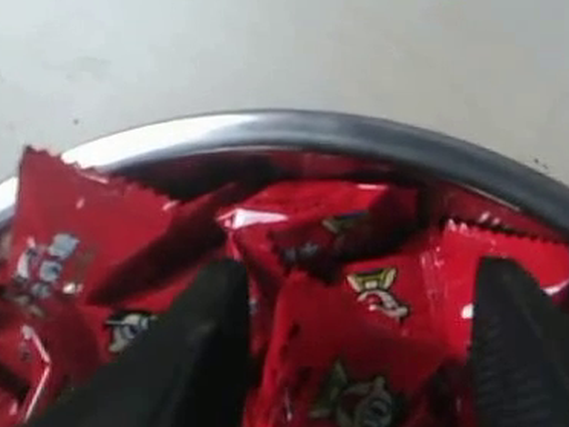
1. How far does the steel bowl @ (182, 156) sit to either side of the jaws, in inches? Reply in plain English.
The left/right gap between the gripper fingers and the steel bowl @ (182, 156) measures 1.4 in to the left.
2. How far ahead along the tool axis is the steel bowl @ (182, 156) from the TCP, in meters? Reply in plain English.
The fingertips would draw level with the steel bowl @ (182, 156) after a forward move of 0.038 m.
